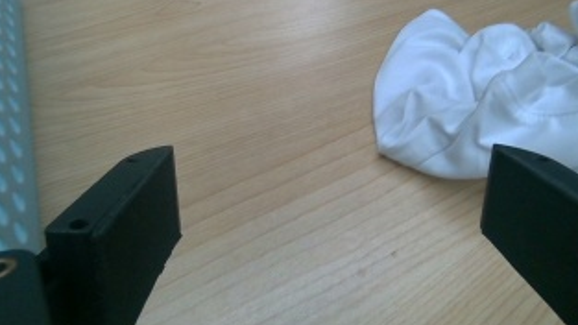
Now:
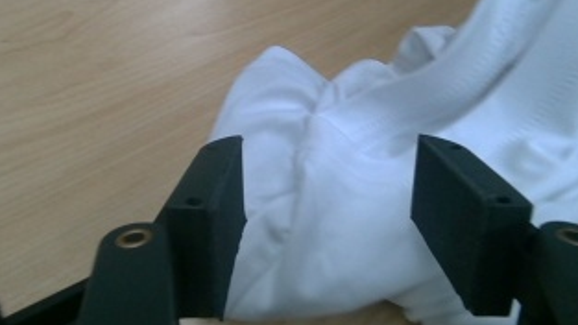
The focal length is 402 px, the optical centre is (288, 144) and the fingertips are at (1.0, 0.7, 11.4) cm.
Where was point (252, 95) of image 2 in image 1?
[415, 36]
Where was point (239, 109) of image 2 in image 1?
[406, 44]
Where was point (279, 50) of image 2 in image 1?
[436, 12]
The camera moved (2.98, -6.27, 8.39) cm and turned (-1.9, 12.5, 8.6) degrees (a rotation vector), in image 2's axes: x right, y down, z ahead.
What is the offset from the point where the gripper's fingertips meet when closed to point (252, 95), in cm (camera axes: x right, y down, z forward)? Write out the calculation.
Match in image 1: (415, 36)
Lens distortion: small
Without the rotation = (415, 36) rotated by (1.9, -12.5, -8.6) degrees = (307, 15)
Shift in y = 15 - 95 = -80 px
Pixels from centre = 15 - 144 = -129 px
Depth = (focal length * move down - pixels from centre * move ahead) / shift = (402 * (-6.27) - (-129) * 8.39) / (-80) = (-2520.54 - (-1082.31)) / (-80) = -1438.23 / (-80) = 18.0 cm
Right of the camera = (x - centre x) * depth / focal length = (252 - 288) * 18.0 / 402 = -1.6 cm
Down from the camera = (y - centre y) * depth / focal length = (95 - 144) * 18.0 / 402 = -2.2 cm
Offset = (right, down, depth) - fingertips = (-1.6, -2.2, 18.0) - (1.0, 0.7, 11.4) = (-2.6, -2.9, 6.6) cm
Between the fingers? no
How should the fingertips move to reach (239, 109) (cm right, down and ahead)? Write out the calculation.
Match in image 1: (406, 44)
Lens distortion: small
Without the rotation = (406, 44) rotated by (1.9, -12.5, -8.6) degrees = (299, 24)
Shift in y = 24 - 109 = -85 px
Pixels from centre = 24 - 144 = -120 px
Depth = (focal length * move down - pixels from centre * move ahead) / shift = (402 * (-6.27) - (-120) * 8.39) / (-85) = (-2520.54 - (-1006.8)) / (-85) = -1513.74 / (-85) = 17.8 cm
Right of the camera = (x - centre x) * depth / focal length = (239 - 288) * 17.8 / 402 = -2.2 cm
Down from the camera = (y - centre y) * depth / focal length = (109 - 144) * 17.8 / 402 = -1.5 cm
Offset = (right, down, depth) - fingertips = (-2.2, -1.5, 17.8) - (1.0, 0.7, 11.4) = (-3.2, -2.2, 6.4) cm
Between the fingers? no
